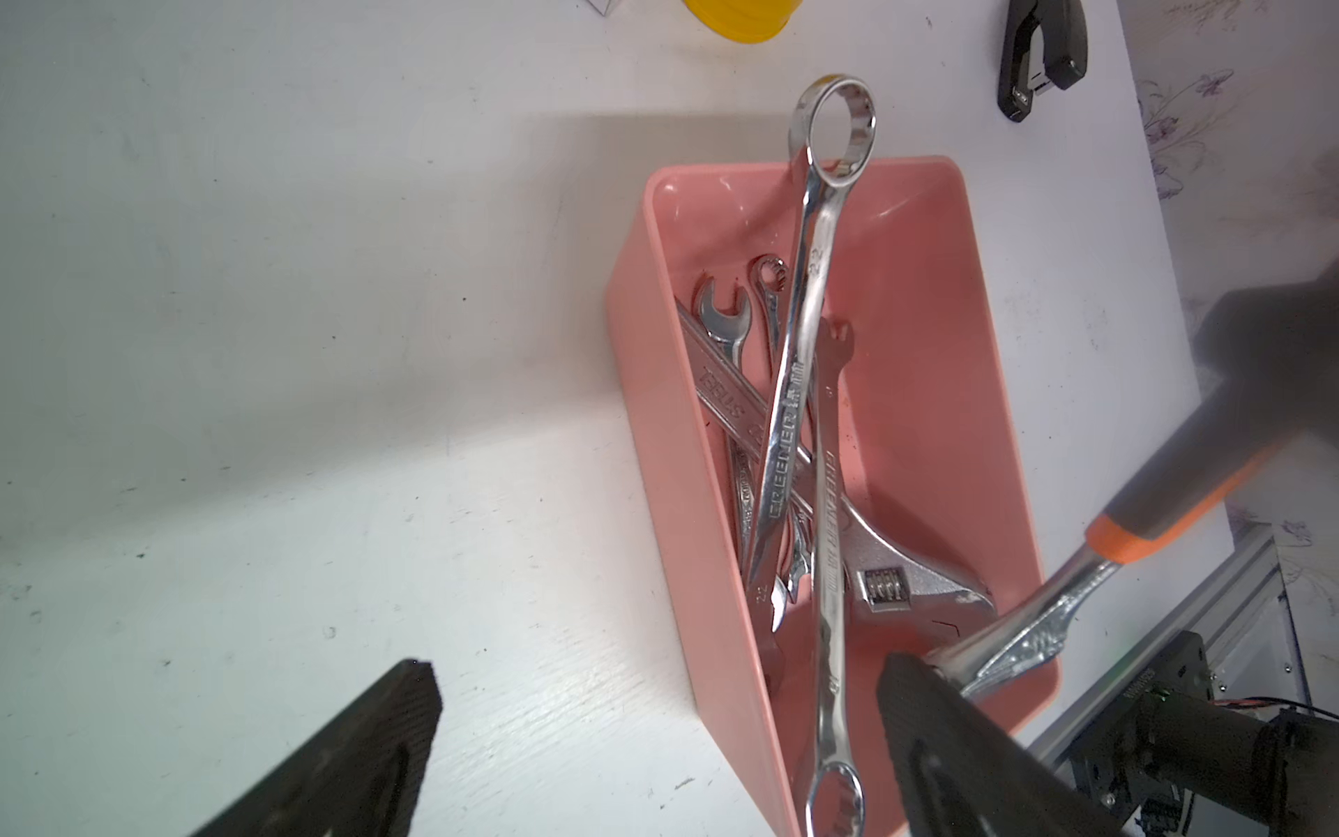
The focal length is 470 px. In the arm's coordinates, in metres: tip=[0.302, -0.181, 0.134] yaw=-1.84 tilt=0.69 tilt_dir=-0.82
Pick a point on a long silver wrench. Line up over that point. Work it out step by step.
Long silver wrench: at (825, 184)
Where the gripper would land: (552, 561)
Offset right in the picture ≈ 0.083 m
Offset up in the picture ≈ 0.139 m
Picture right, in the arm's axes = (cos(yaw), sin(yaw)) = (cos(-1.84), sin(-1.84)) = (-0.266, -0.964)
Picture up, in the arm's axes = (-sin(yaw), cos(yaw)) = (0.964, -0.266)
Move = offset right · picture right + offset up · picture up = 0.083 · (-0.266, -0.964) + 0.139 · (0.964, -0.266) = (0.112, -0.117) m
Target = tip + move = (0.302, -0.181) + (0.112, -0.117) = (0.414, -0.298) m
Distance to move = √(0.112² + (-0.117)²) = 0.162 m
Lined up already (within 0.02 m)? 0.162 ≥ 0.02, so no
